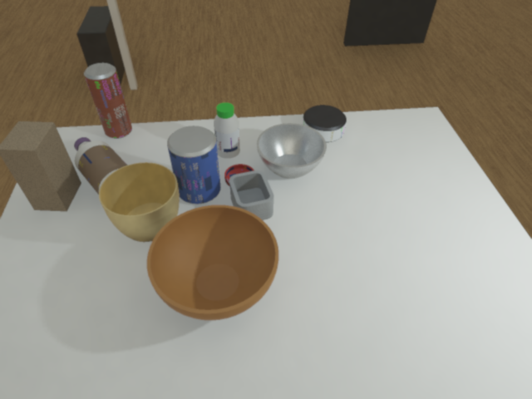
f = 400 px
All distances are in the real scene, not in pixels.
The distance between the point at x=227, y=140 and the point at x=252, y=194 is 11.3 centimeters.
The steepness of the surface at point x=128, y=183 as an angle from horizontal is 83 deg.
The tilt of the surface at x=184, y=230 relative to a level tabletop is 68 deg.
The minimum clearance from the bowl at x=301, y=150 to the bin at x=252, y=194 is 1.8 centimeters.
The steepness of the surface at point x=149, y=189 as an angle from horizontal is 75 deg.
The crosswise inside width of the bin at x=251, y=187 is 4.7 centimeters.
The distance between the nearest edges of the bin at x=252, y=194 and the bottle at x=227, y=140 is 8.7 centimeters.
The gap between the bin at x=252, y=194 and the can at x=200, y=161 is 2.0 centimeters.
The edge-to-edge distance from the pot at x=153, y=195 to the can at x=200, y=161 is 0.9 centimeters.
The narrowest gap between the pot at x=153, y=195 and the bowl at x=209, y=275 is 2.2 centimeters.
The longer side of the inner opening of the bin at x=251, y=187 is 6.2 centimeters.
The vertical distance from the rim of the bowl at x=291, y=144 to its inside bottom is 4.9 centimeters.
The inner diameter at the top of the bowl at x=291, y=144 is 11.3 centimeters.
